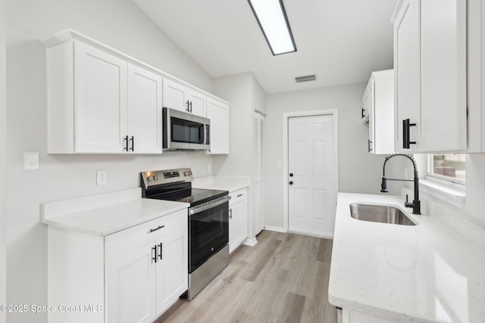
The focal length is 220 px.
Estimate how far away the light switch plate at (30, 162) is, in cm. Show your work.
Edges: (31, 152), (31, 170)
Actual size ~ 12.8 cm
Size in the image = 170 - 152 = 18 px
Distance = focal length * actual size / size in the image = 220 * 12.8 / 18 = 156.4 cm
